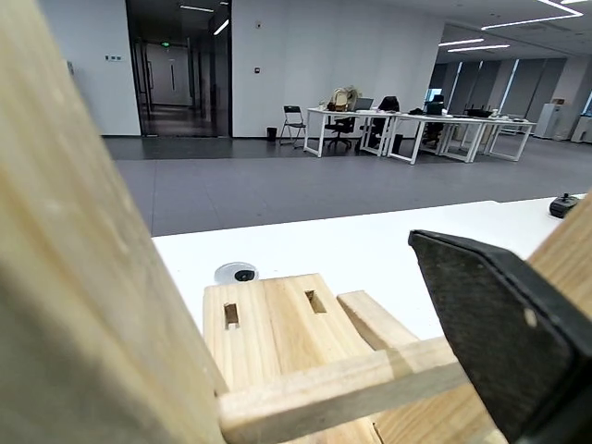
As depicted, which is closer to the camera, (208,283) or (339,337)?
(339,337)

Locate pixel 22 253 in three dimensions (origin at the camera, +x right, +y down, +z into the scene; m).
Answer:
(-0.024, 0.002, 0.025)

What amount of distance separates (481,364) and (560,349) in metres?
0.02

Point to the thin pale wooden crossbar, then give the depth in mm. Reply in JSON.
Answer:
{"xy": [340, 388], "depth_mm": 86}

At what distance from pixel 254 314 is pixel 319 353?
0.180 ft

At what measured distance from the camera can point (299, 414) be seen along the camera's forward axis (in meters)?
0.08

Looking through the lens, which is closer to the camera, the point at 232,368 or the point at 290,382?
the point at 290,382

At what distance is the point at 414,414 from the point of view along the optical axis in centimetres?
16.4

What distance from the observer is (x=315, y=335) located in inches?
7.55

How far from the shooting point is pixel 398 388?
96 mm

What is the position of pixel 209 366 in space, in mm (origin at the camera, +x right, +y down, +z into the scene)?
(-22, 37, 77)

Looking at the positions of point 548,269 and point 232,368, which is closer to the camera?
point 548,269

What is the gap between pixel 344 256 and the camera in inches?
16.69

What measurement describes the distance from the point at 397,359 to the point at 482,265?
50 millimetres

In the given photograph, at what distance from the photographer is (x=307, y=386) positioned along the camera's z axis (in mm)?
86

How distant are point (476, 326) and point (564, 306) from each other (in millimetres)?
17

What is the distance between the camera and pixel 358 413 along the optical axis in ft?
0.31

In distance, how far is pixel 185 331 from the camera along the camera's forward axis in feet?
0.21
